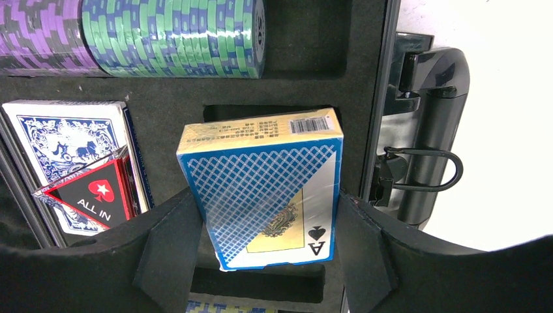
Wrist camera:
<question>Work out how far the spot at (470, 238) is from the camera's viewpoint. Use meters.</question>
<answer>Approximately 0.220 meters.</answer>
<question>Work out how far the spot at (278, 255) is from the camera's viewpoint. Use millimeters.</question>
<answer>About 151 millimeters from the camera.</answer>
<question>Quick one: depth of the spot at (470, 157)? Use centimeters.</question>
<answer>The spot at (470, 157) sits about 19.0 centimeters away.</answer>
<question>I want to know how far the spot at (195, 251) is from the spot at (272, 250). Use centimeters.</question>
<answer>Roughly 4.0 centimeters.</answer>
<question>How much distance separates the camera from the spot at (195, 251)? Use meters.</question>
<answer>About 0.129 meters.</answer>
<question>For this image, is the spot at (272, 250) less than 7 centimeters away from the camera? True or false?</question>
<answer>false</answer>
